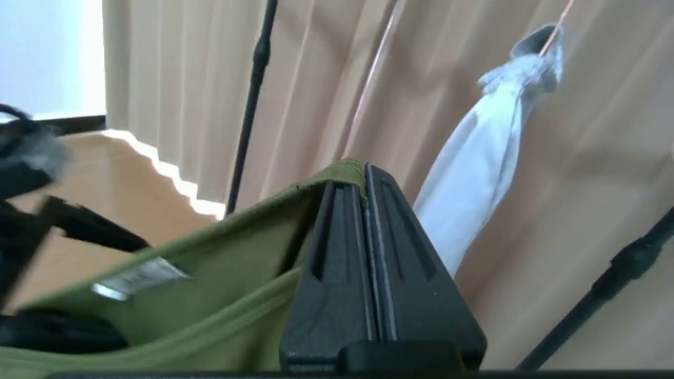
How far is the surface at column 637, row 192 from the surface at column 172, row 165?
1581 millimeters

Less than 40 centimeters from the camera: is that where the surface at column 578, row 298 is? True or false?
false

